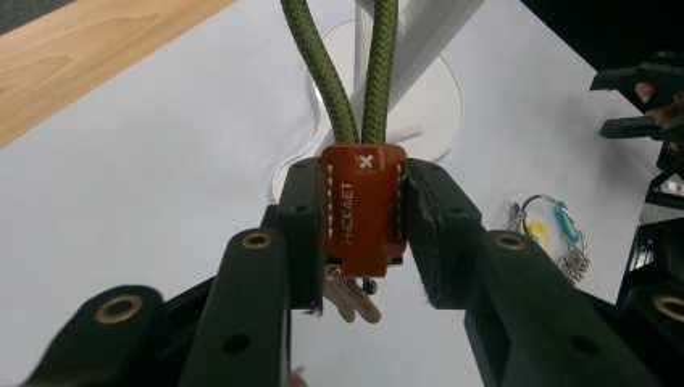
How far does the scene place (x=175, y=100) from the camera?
28.4cm

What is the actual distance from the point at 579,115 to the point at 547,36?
0.411ft

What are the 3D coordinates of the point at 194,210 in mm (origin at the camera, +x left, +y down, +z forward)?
(112, 13, 264)

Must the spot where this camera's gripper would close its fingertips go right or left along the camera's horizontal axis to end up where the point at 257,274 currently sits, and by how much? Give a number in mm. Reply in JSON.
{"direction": "left", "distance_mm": 20}

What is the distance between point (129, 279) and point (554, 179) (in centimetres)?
43.3

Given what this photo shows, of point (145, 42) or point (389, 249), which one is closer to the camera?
point (389, 249)

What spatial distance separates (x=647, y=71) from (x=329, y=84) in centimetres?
43.5

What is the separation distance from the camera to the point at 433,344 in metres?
0.295

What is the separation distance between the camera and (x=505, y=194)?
37.3 centimetres

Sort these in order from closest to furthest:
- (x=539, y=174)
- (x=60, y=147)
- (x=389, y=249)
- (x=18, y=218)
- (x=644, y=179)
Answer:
(x=389, y=249)
(x=18, y=218)
(x=60, y=147)
(x=539, y=174)
(x=644, y=179)

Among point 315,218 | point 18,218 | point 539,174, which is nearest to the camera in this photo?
point 315,218

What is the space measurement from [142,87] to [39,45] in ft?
0.300

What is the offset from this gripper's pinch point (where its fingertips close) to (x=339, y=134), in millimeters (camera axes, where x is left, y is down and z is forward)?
(5, -13, -5)

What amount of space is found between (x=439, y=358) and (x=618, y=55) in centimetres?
56.0

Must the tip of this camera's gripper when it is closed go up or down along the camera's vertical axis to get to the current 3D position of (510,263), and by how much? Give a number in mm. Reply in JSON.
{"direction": "down", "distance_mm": 18}

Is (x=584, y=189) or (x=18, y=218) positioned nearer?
(x=18, y=218)

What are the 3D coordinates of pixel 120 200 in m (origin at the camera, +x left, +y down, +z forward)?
(0.159, 0.005, 0.249)

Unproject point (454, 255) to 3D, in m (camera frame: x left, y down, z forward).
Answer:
(-0.025, 0.014, 0.078)

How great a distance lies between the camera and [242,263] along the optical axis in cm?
6.8

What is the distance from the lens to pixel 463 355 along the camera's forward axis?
0.302 meters

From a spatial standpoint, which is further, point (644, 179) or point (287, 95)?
point (644, 179)

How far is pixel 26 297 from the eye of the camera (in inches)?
8.48

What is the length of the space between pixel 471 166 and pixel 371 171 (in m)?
0.302

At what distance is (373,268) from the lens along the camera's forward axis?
0.326 ft

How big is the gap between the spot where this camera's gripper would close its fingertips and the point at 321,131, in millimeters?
210

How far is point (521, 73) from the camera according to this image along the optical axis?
446 mm

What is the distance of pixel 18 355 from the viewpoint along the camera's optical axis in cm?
20.6
